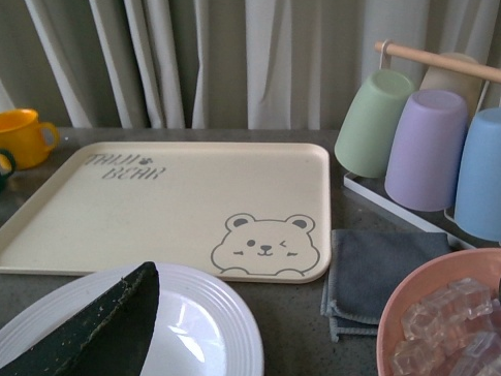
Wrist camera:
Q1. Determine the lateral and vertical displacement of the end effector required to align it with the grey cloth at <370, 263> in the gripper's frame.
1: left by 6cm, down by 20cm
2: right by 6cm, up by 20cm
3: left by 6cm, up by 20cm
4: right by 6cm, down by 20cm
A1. 4

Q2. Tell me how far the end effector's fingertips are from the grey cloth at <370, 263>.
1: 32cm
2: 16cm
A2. 1

